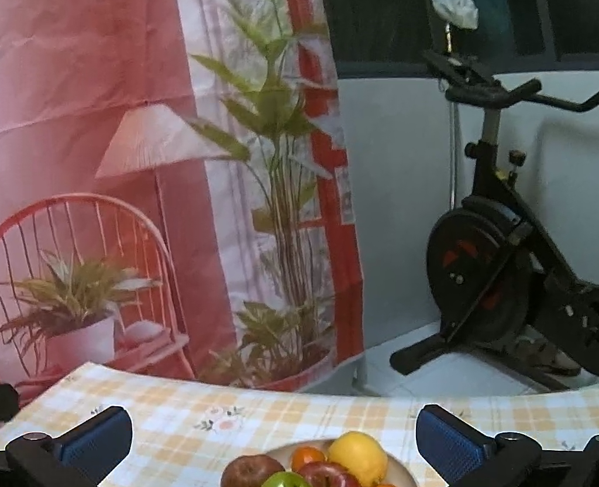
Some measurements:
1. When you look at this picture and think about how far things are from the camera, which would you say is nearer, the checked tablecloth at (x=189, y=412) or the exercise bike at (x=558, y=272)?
The checked tablecloth.
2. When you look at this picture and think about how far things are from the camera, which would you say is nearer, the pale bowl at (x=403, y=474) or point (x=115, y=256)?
The pale bowl at (x=403, y=474).
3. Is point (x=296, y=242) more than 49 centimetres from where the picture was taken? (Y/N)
Y.
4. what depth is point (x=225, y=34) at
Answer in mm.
About 850 millimetres.
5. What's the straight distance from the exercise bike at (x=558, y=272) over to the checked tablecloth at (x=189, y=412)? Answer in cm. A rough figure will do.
About 89 centimetres.
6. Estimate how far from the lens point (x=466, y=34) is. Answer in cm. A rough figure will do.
About 157 centimetres.
